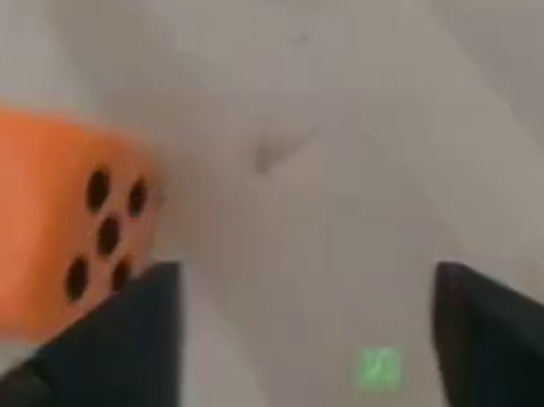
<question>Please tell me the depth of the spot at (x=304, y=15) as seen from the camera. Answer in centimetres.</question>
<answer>around 31.0 cm</answer>
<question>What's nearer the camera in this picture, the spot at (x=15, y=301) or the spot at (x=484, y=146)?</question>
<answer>the spot at (x=15, y=301)</answer>
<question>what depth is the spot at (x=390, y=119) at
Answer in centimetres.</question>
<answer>around 29.8 cm</answer>
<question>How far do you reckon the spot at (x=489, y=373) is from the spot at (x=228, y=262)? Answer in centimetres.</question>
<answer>around 22.8 cm</answer>
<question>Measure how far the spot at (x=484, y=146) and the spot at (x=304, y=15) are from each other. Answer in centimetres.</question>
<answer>around 9.1 cm</answer>
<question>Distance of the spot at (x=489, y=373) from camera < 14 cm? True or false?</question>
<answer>true</answer>
